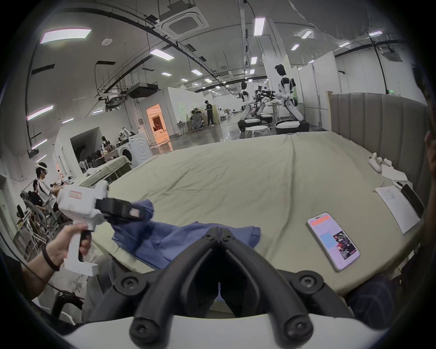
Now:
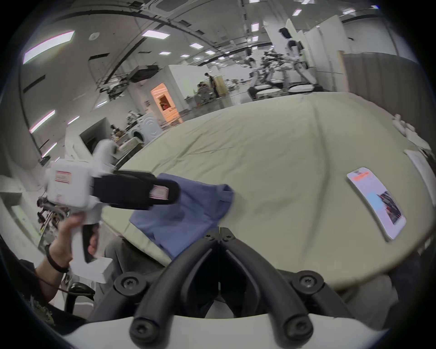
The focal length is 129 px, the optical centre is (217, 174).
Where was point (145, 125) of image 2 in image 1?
[135, 145]
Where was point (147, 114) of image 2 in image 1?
[139, 134]
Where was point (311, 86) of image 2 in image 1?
[297, 122]
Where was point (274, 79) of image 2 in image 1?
[264, 113]
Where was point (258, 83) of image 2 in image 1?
[248, 117]
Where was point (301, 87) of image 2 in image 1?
[288, 123]
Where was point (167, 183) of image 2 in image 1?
moved
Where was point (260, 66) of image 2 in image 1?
[253, 100]
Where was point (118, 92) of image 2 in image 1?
[115, 104]
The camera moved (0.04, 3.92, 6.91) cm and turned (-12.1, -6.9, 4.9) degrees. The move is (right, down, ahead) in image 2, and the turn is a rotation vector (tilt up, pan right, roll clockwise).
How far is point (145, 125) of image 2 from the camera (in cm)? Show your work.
Same point in image 1: (135, 145)
Lens distortion: too large to triangulate
Depth by eye: about 246.8 cm
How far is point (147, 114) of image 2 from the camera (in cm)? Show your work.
Same point in image 1: (139, 134)
Lens distortion: too large to triangulate
Depth by eye: about 252.9 cm
